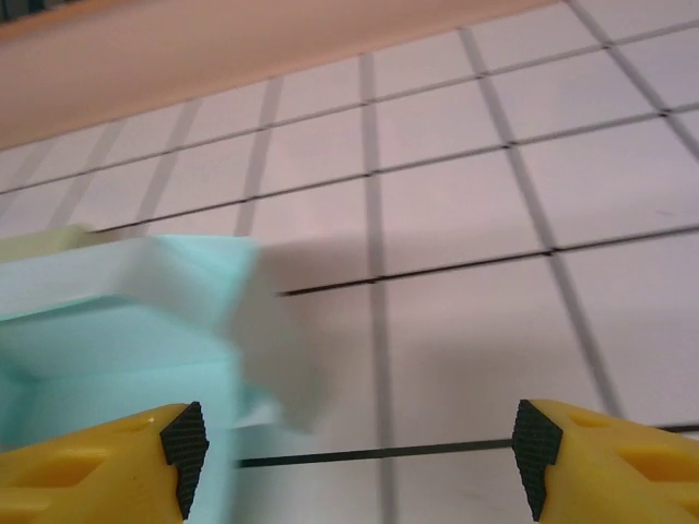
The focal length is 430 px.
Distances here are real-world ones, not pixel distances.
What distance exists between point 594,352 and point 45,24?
602mm

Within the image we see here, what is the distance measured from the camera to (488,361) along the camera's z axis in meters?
0.211

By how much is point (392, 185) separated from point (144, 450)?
0.264m

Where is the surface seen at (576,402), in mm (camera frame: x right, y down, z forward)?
(100, 60, 189)

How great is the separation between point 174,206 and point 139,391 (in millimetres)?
172

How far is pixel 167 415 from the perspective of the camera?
0.082 meters

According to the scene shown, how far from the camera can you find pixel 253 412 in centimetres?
22.7

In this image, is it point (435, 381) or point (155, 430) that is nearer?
point (155, 430)

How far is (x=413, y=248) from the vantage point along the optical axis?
10.58 inches

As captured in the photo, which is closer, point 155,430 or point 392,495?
point 155,430

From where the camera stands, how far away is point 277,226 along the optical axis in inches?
12.38

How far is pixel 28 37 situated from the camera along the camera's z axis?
1.564ft

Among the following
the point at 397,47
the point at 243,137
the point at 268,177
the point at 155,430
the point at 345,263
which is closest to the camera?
the point at 155,430

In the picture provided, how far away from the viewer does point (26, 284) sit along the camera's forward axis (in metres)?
0.161

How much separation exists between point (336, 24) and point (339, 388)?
400 mm

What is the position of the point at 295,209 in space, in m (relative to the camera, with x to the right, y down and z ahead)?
(-0.040, -0.043, 0.322)

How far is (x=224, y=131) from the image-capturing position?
0.424 m

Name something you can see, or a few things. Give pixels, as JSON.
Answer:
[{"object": "box", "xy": [110, 317]}]
